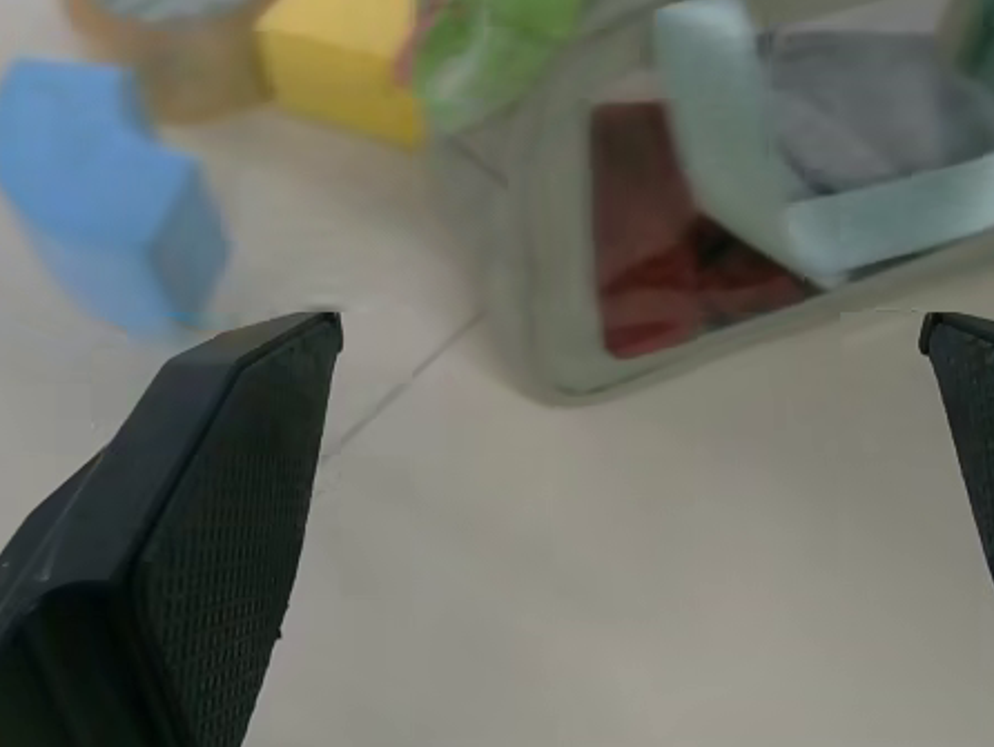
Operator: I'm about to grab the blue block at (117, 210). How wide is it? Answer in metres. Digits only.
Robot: 0.057
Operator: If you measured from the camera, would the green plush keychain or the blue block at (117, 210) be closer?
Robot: green plush keychain
